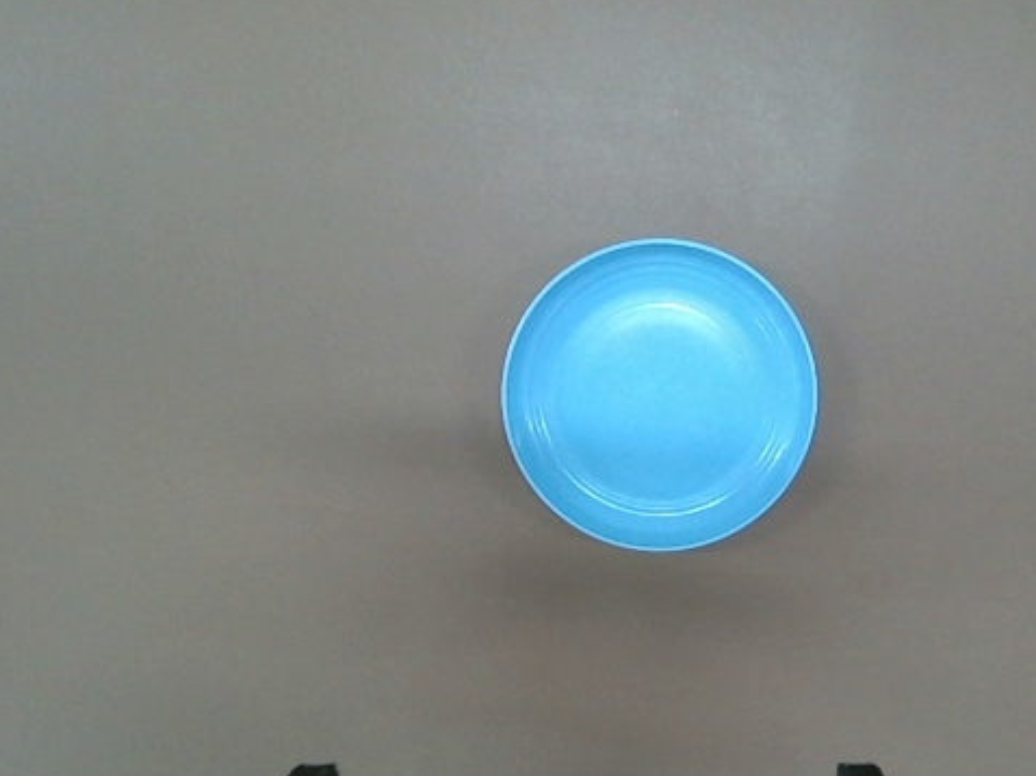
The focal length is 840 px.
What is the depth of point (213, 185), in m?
0.523
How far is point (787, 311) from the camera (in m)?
0.507
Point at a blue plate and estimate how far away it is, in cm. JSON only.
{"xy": [659, 378], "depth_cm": 53.9}
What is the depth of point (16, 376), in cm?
55.2
